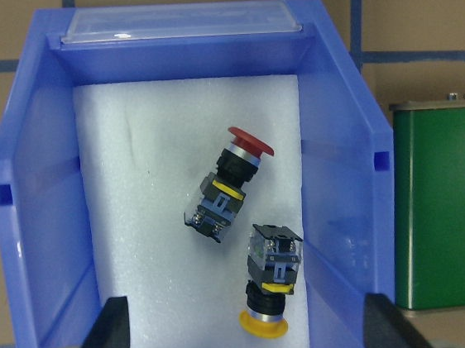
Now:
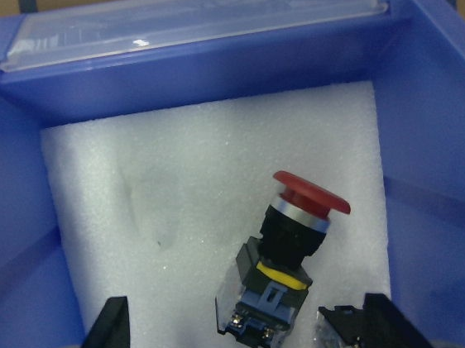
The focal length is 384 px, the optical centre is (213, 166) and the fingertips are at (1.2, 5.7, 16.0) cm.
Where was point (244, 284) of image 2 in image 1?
[203, 194]
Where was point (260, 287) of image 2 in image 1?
[213, 196]
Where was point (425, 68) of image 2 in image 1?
[324, 69]
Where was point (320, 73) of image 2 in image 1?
[263, 67]
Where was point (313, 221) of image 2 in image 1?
[251, 158]
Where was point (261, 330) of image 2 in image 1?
[212, 225]
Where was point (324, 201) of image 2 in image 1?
[258, 145]
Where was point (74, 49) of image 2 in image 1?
[107, 33]
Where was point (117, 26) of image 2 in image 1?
[136, 22]
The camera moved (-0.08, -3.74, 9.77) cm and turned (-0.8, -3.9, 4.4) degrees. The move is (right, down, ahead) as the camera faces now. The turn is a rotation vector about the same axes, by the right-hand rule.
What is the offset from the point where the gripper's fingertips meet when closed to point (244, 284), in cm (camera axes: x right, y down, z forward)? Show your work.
Match in image 1: (203, 194)
Lens distortion: small
Without the rotation = (203, 194) rotated by (0.8, 3.9, -4.4) degrees = (231, 188)
Parallax in y = 188 − 284 = -96 px
Pixels from centre = 188 − 166 = 22 px
Depth = (focal length × move down − pixels from centre × move ahead) / parallax = (384 × (-3.74) − 22 × 9.77) / (-96) = (-1436.16 − 214.94) / (-96) = -1651.1 / (-96) = 17.2 cm
Right of the camera = (x − centre x) × depth / focal length = (244 − 213) × 17.2 / 384 = 1.4 cm
Down from the camera = (y − centre y) × depth / focal length = (284 − 166) × 17.2 / 384 = 5.3 cm
From the fingertips = (right, down, depth) − fingertips = (1.4, 5.3, 17.2) − (1.2, 5.7, 16.0) = (0.2, -0.4, 1.2) cm
Would closing now pinch that exact spot? maybe
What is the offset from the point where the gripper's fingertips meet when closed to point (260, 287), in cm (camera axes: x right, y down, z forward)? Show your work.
Match in image 1: (213, 196)
Lens distortion: small
Without the rotation = (213, 196) rotated by (0.8, 3.9, -4.4) degrees = (241, 190)
Parallax in y = 190 − 287 = -97 px
Pixels from centre = 190 − 166 = 24 px
Depth = (focal length × move down − pixels from centre × move ahead) / parallax = (384 × (-3.74) − 24 × 9.77) / (-97) = (-1436.16 − 234.48) / (-97) = -1670.64 / (-97) = 17.2 cm
Right of the camera = (x − centre x) × depth / focal length = (260 − 213) × 17.2 / 384 = 2.1 cm
Down from the camera = (y − centre y) × depth / focal length = (287 − 166) × 17.2 / 384 = 5.4 cm
From the fingertips = (right, down, depth) − fingertips = (2.1, 5.4, 17.2) − (1.2, 5.7, 16.0) = (0.9, -0.3, 1.2) cm
Would closing now pinch that exact spot? maybe
